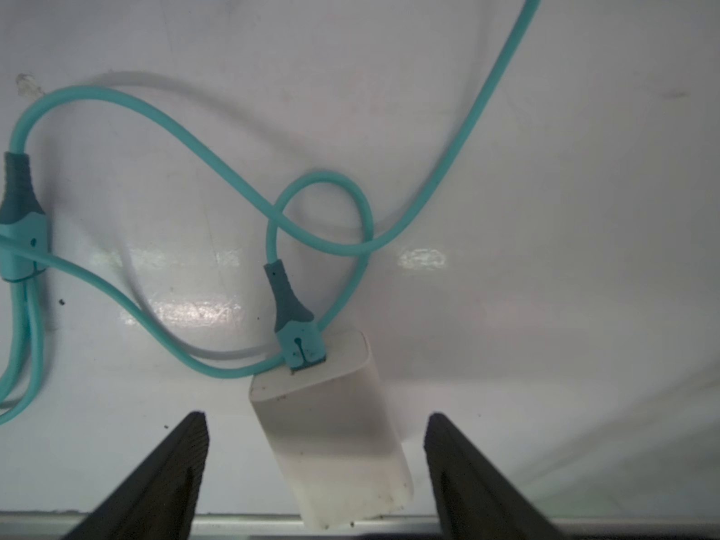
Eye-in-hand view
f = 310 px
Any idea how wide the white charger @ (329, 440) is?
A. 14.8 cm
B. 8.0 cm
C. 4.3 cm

C.

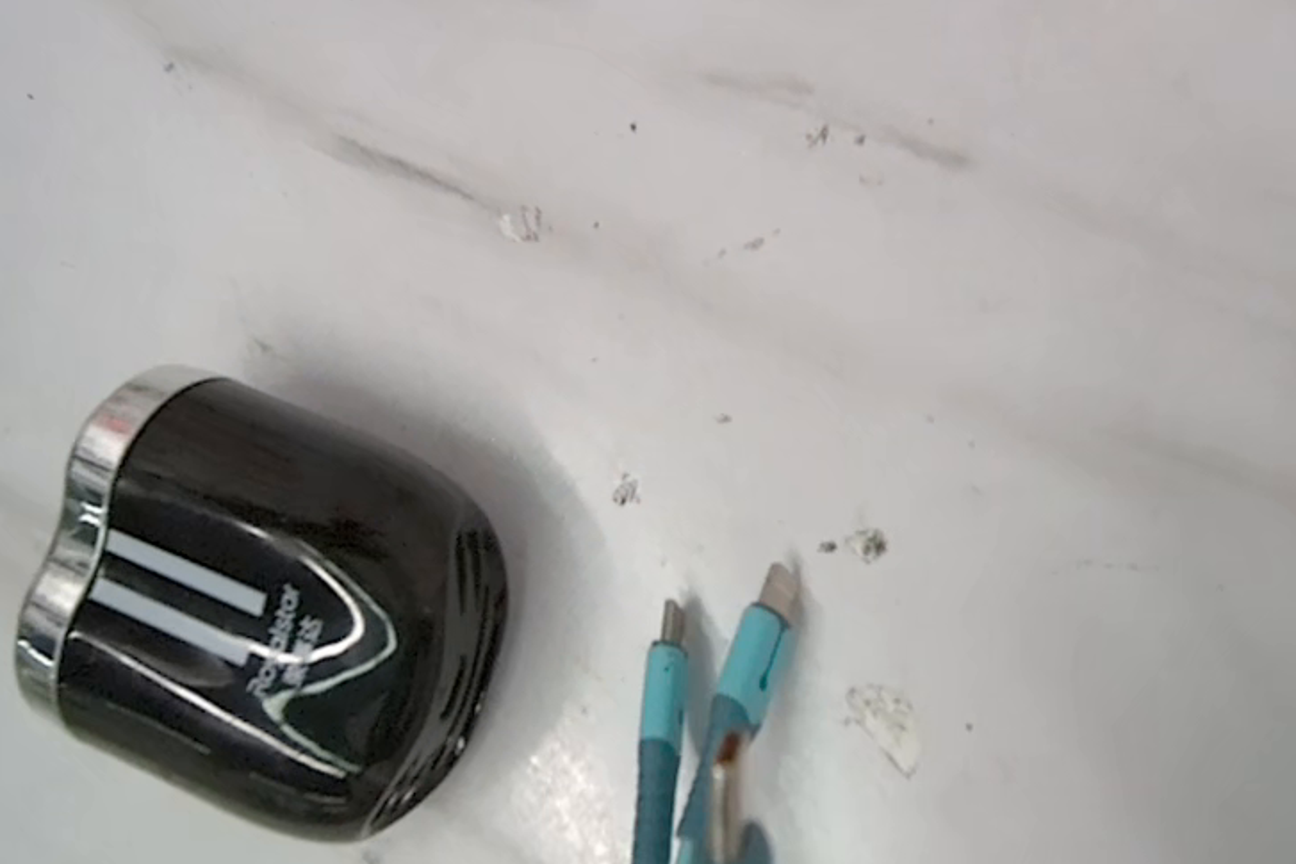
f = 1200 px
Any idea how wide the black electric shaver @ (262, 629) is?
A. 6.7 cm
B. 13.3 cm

A.

